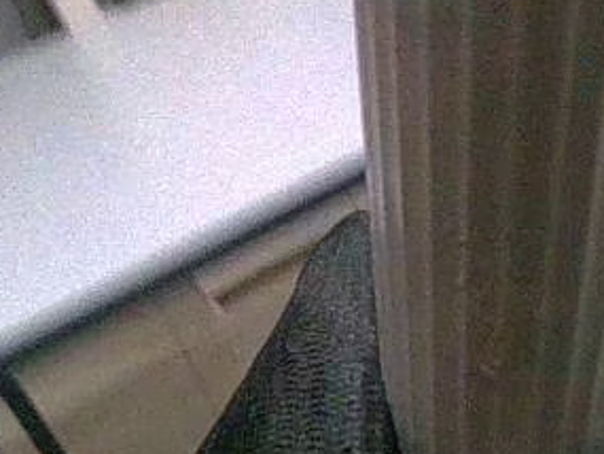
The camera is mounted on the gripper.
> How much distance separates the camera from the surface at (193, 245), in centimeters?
46.5 cm.
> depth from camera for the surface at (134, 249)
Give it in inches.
18.7 in.
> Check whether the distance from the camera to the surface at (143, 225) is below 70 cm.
Yes.
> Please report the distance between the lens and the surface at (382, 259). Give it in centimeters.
6.2 cm.
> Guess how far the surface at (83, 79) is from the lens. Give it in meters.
0.834 m.
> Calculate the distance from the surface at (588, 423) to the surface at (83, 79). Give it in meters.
0.819 m.
